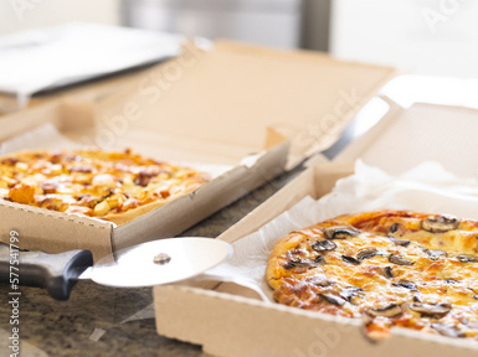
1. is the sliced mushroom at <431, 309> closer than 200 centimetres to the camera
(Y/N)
Y
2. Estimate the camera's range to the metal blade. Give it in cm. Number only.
86.3
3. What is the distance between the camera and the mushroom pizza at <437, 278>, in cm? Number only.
95.1
